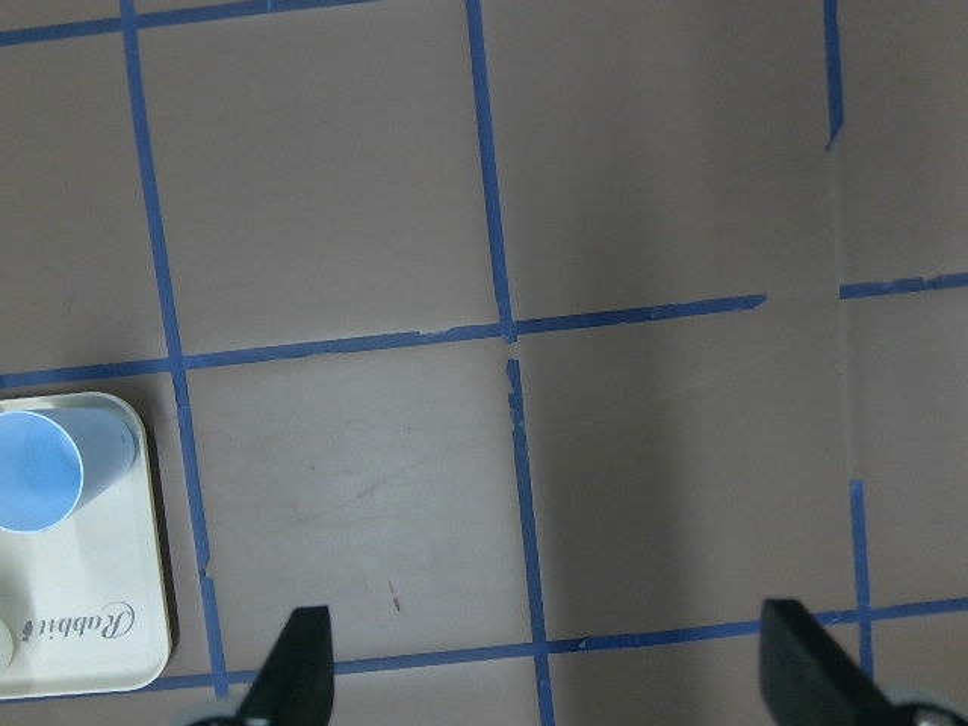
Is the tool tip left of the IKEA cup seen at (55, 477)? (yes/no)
no
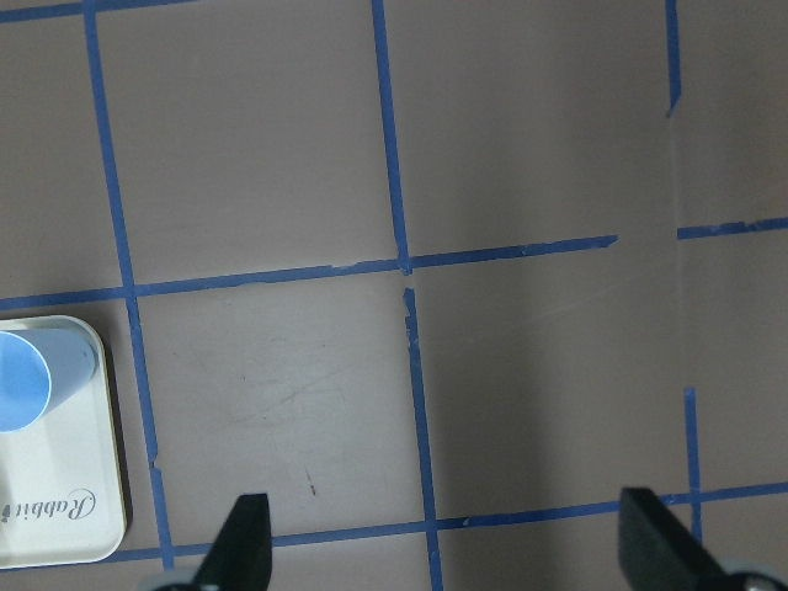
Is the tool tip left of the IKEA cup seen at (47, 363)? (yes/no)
no
